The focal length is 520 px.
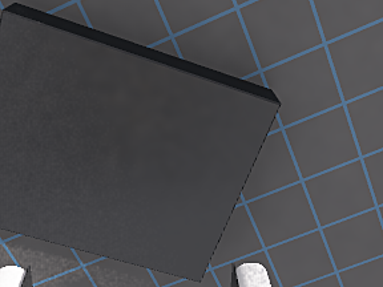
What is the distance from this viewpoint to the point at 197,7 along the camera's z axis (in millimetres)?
236

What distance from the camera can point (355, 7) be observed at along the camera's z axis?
24.1cm

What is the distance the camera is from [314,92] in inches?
10.05

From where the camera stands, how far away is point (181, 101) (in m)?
0.229

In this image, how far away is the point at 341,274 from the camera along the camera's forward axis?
0.981 feet

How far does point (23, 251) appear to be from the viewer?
0.281m

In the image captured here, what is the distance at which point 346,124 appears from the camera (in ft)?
0.862

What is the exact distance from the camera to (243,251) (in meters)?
0.289

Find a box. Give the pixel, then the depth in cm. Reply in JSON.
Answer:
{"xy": [110, 145], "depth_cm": 23.5}
